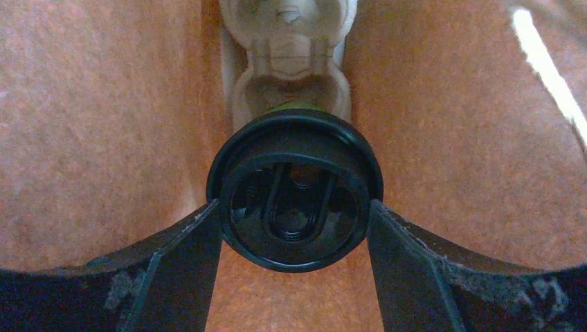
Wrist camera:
[request] Where along the depth axis is the spot at pixel (374, 181), counting from the camera, in inches? Number only.
[reply] 5.5
[request] Where along the depth axis is the spot at pixel (95, 266), counting from the camera, in inches? Number only.
[reply] 2.7
[request] Where along the depth axis is the spot at pixel (390, 255), counting from the camera, in inches? Number only.
[reply] 4.3
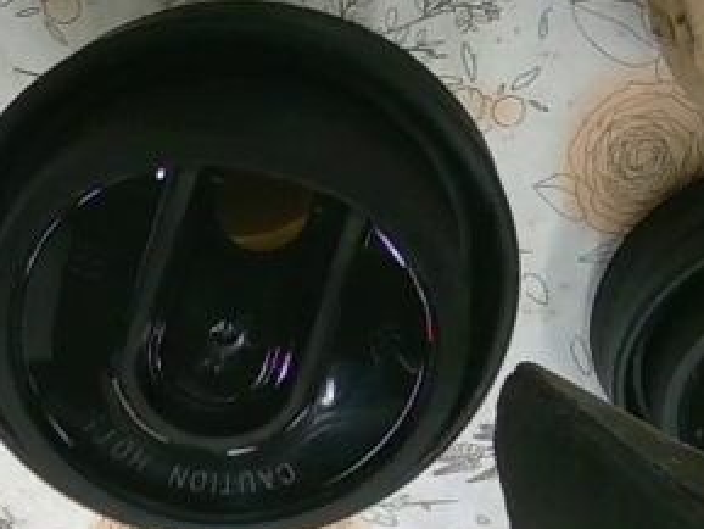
[request] Where along the depth axis is the spot at pixel (512, 466), counting from the camera, in inches? Number only.
[reply] 5.7
[request] Where along the depth axis is the spot at pixel (658, 366), counting from the camera, in inches? Number only.
[reply] 10.3
[request] Where along the depth axis is the spot at pixel (40, 369), counting from the camera, in inches? Number only.
[reply] 5.9
